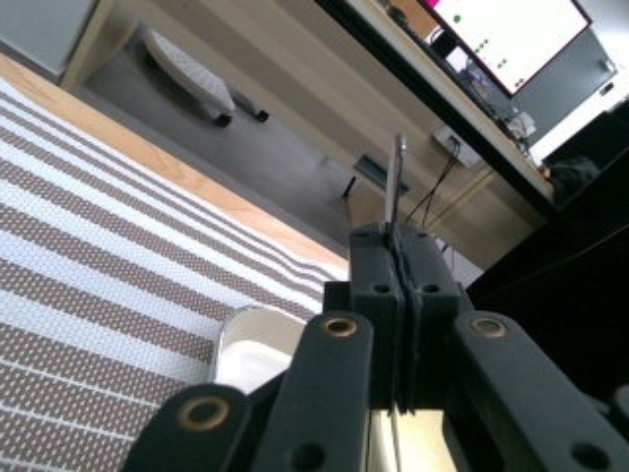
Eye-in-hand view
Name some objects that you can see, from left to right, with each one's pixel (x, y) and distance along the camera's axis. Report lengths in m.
white power strip: [445, 134], 1.314 m
computer monitor: [510, 42], 1.538 m

